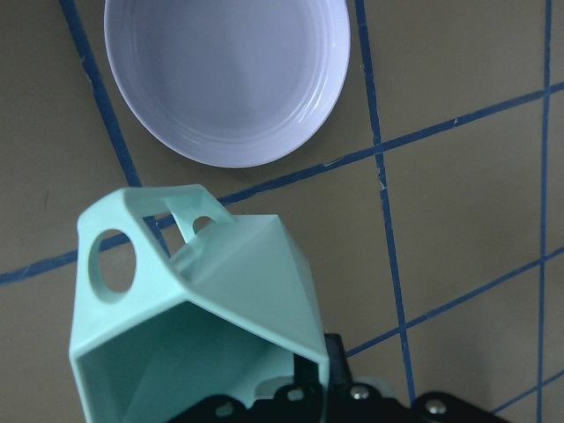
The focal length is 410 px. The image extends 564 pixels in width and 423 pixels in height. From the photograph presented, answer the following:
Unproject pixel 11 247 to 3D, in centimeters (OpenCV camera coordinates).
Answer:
(-22.5, 2.8, 33.7)

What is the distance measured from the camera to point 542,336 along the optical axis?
645 mm

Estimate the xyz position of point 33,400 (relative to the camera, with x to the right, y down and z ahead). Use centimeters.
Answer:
(-23.5, 17.6, 38.2)

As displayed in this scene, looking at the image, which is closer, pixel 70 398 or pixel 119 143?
pixel 119 143

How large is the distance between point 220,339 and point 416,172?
0.335 metres

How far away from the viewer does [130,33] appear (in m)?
0.310

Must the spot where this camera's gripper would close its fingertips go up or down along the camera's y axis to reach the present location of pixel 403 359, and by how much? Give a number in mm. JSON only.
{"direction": "down", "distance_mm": 137}

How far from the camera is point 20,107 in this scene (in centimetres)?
30.9

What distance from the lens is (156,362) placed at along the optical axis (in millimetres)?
172

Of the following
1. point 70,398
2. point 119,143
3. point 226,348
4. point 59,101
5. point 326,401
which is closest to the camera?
point 326,401

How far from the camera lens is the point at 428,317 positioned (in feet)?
1.767

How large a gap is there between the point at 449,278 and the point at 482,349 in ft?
0.506

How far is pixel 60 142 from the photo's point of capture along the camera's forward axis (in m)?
0.326

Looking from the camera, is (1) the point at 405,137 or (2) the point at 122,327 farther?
(1) the point at 405,137

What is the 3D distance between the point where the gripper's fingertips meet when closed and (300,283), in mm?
30

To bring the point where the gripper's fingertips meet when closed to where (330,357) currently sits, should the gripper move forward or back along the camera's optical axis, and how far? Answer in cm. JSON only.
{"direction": "back", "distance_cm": 2.3}

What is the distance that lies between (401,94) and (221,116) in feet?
0.629

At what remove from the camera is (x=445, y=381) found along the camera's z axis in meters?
0.591

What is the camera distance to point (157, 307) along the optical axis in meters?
0.122

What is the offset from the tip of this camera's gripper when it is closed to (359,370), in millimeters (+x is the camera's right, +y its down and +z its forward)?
(84, 144, 363)

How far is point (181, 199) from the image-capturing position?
0.209 meters

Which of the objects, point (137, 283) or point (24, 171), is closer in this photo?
point (137, 283)

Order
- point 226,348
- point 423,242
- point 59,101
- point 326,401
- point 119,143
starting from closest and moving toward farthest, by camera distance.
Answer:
point 326,401 < point 226,348 < point 59,101 < point 119,143 < point 423,242

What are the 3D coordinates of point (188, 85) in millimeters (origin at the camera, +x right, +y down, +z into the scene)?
(-81, -107, 344)

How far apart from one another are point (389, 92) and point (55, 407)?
1.484 ft

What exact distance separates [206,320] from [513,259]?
0.505 meters

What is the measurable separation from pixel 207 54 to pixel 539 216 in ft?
1.595
